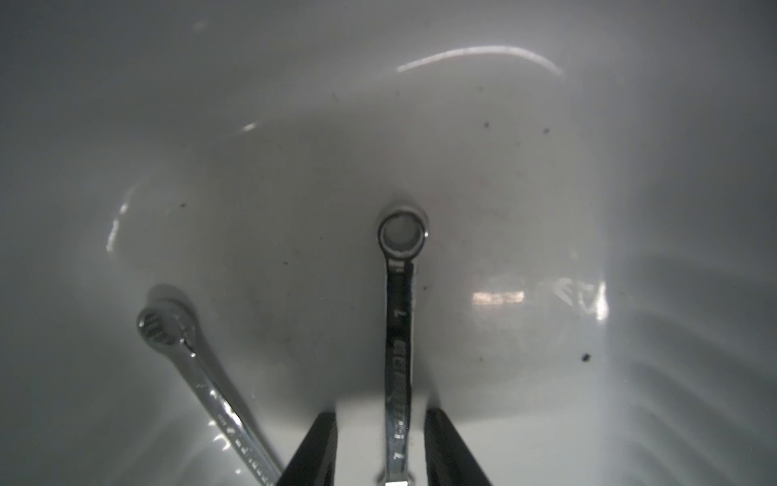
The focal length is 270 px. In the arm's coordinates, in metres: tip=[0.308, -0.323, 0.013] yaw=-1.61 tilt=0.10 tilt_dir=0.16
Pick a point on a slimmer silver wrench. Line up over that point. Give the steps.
Slimmer silver wrench: at (168, 326)
Going straight down, the gripper lands at: (379, 414)
Gap right in the picture ≈ -0.062 m
Gap up in the picture ≈ 0.036 m
Picture right, in the arm's axes = (cos(yaw), sin(yaw)) = (cos(-1.61), sin(-1.61)) = (-0.039, -0.999)
Picture up, in the arm's axes = (-sin(yaw), cos(yaw)) = (0.999, -0.039)
Move = gap right × picture right + gap up × picture up = -0.062 × (-0.039, -0.999) + 0.036 × (0.999, -0.039) = (0.038, 0.061) m
Goal = tip + move = (0.308, -0.323) + (0.038, 0.061) = (0.346, -0.262) m
Distance to move = √(0.038² + 0.061²) = 0.072 m
Lined up already (within 0.02 m)? 0.072 ≥ 0.02, so no
